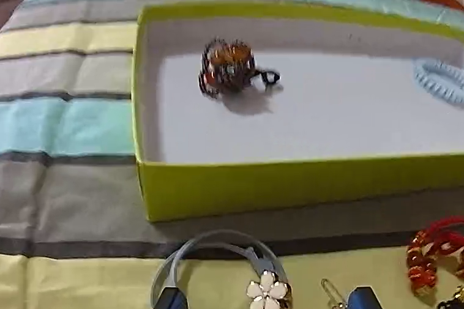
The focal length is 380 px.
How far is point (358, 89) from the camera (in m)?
0.24
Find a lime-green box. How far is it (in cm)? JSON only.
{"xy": [346, 127], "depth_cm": 21.1}
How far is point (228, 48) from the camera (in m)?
0.20
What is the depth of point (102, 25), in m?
0.25
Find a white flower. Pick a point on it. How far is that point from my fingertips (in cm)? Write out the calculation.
Where the fingertips would meet: at (269, 296), depth: about 13.1 cm
White flower: at (268, 295), depth: about 13.1 cm
Forward = object depth - fingertip depth = 13.1 - 13.1 = 0.0 cm
Right of the fingertips: about 0.0 cm
Down from the fingertips: about 0.0 cm
Distance = sqrt(forward^2 + right^2 + down^2) = sqrt(0.0^2 + 0.0^2 + 0.0^2) = 0.0 cm
